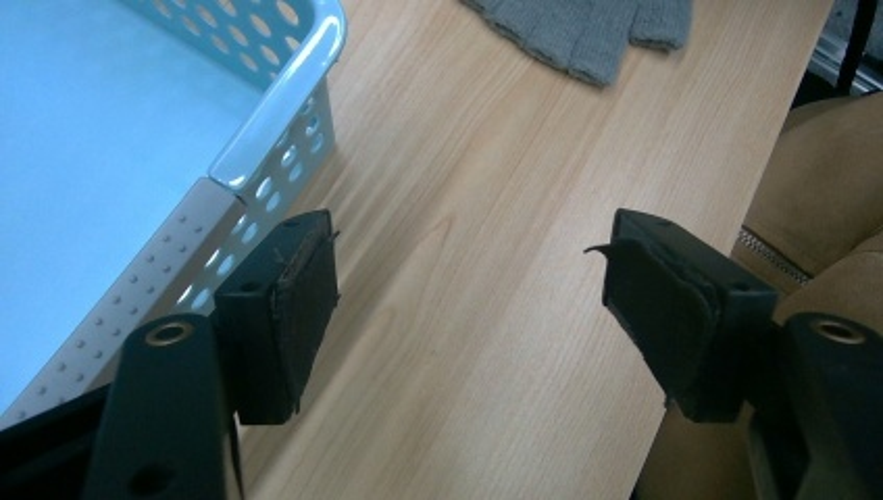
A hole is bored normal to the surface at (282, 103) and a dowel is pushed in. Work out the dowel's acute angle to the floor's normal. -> approximately 5 deg
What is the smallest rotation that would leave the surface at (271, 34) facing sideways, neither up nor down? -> approximately 5 deg
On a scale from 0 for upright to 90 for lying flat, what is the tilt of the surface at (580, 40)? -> approximately 88 deg
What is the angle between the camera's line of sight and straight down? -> approximately 14 deg
